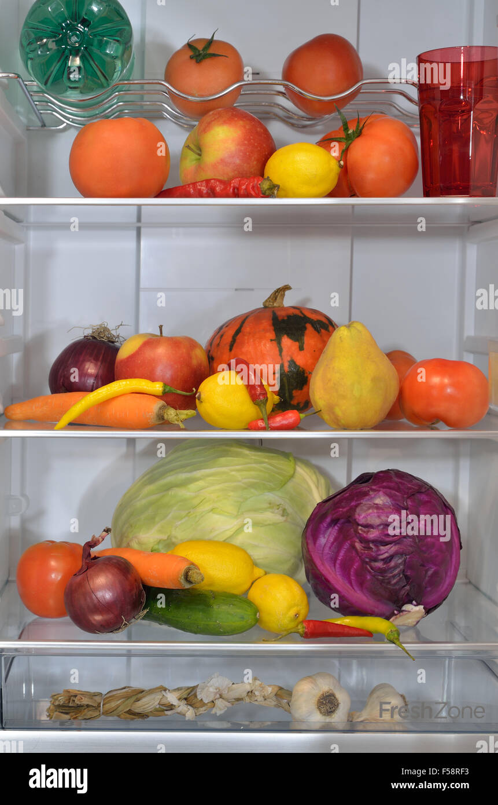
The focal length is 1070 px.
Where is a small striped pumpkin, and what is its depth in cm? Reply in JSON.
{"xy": [276, 344], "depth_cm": 103.7}
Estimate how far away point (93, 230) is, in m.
1.157
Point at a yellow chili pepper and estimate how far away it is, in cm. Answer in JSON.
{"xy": [117, 392], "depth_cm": 100.4}
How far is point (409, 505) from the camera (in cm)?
101.3
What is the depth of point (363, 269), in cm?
116.3
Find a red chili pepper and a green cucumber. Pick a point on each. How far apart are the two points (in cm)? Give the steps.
Red chili pepper: pixel (224, 189), depth ≈ 102.3 cm
Green cucumber: pixel (200, 611), depth ≈ 101.0 cm
Offset in the image plane ≈ 40.0 cm
Depth offset = 102.3 − 101.0 = 1.3 cm
Total distance = √(offset in the image plane² + depth offset²) = √(40.0² + 1.3²) = 40.0 cm
